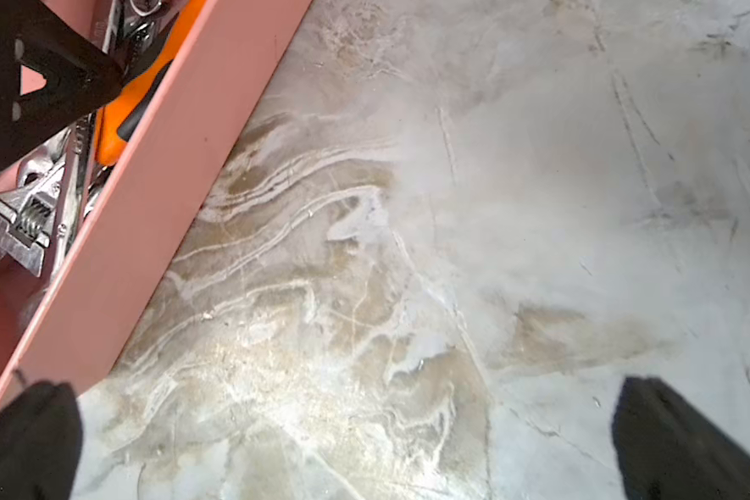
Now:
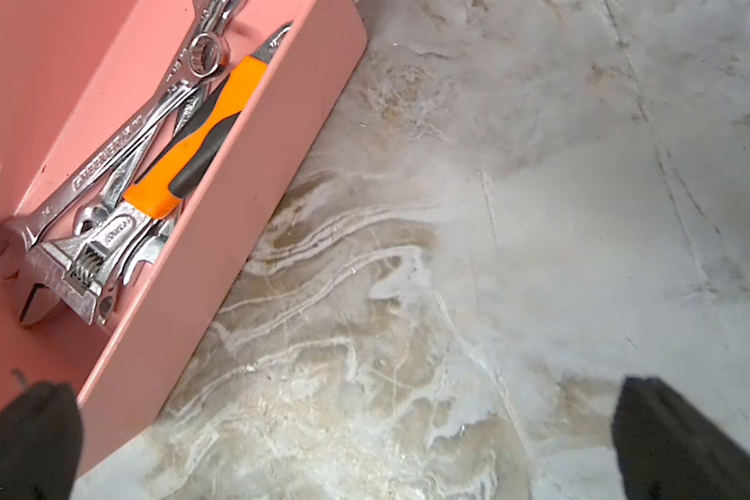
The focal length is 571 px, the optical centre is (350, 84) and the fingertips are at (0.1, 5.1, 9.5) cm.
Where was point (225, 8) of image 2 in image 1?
out of view
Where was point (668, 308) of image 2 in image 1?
[622, 235]
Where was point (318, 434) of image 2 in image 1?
[277, 376]
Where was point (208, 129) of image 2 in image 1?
[156, 71]
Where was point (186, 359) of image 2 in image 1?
[140, 310]
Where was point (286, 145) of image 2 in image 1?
[236, 87]
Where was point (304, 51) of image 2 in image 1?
out of view
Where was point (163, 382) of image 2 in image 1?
[117, 334]
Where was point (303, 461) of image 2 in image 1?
[263, 404]
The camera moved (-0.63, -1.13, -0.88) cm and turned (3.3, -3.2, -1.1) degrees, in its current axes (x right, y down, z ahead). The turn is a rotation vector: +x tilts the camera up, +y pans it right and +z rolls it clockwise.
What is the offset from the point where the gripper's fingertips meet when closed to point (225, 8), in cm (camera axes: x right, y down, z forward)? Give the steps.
Match in image 1: out of view, so can't triangulate
Depth by eye ≈ 30.1 cm
Right of the camera ≈ -6.5 cm
Down from the camera ≈ -3.7 cm
From the fingertips = (right, down, depth) - fingertips = (-6.5, -3.7, 30.1) - (0.1, 5.1, 9.5) = (-6.6, -8.8, 20.6) cm
Between the fingers? no
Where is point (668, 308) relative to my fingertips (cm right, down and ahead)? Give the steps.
Match in image 1: (622, 235)
Lens distortion: small, but non-square pixels can throw off triangulation
Depth by eye ≈ 22.1 cm
Right of the camera ≈ 12.3 cm
Down from the camera ≈ 8.1 cm
From the fingertips = (right, down, depth) - fingertips = (12.3, 8.1, 22.1) - (0.1, 5.1, 9.5) = (12.2, 3.0, 12.6) cm
Between the fingers? no
